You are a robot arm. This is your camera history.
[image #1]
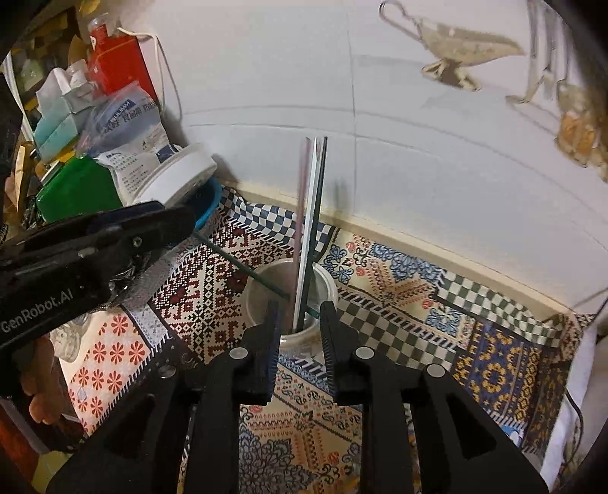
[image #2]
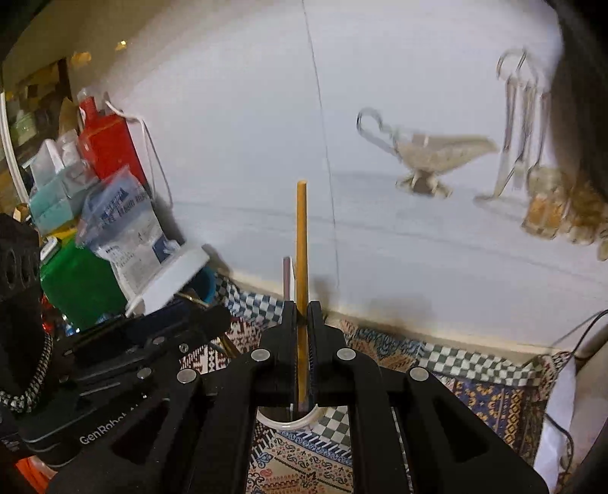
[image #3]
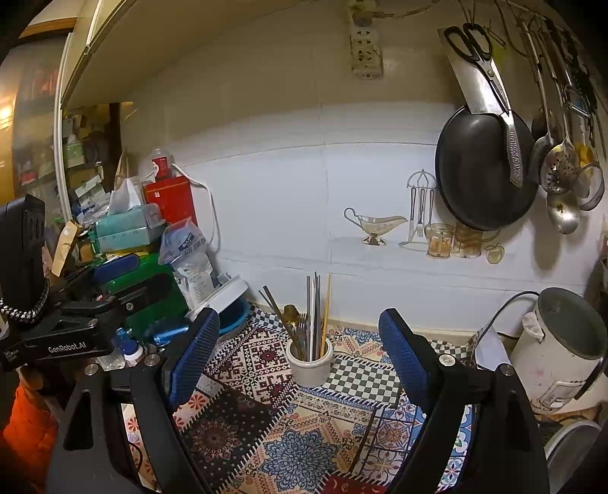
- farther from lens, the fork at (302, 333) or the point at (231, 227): the point at (231, 227)
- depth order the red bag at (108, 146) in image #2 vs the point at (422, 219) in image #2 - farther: the red bag at (108, 146) in image #2
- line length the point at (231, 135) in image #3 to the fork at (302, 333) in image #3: 499 millimeters
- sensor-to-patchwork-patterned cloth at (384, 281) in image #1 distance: 311 millimeters
